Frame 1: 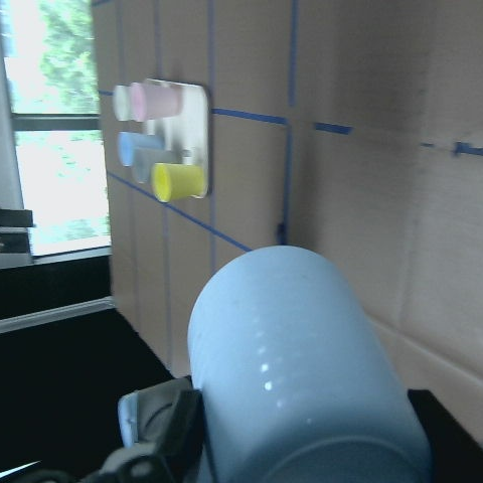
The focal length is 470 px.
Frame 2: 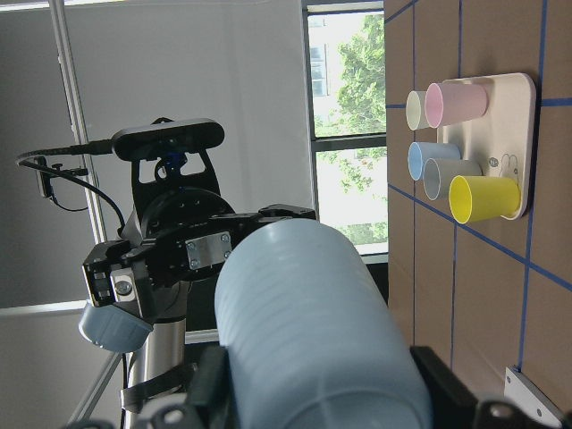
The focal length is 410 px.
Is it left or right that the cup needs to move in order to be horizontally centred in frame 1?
Right
